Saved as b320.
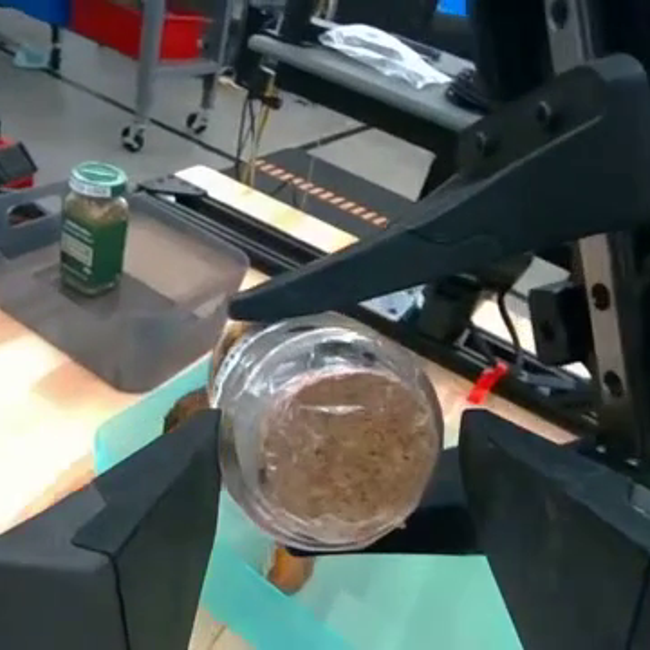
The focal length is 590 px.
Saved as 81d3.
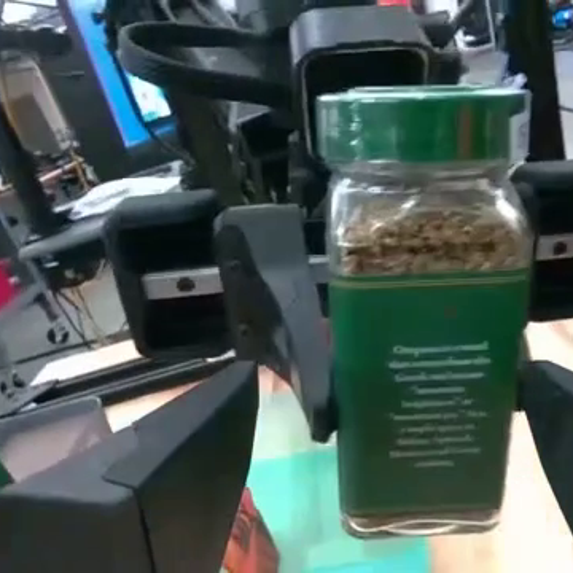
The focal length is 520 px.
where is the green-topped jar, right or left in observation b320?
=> left
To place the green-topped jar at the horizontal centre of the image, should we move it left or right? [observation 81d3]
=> left
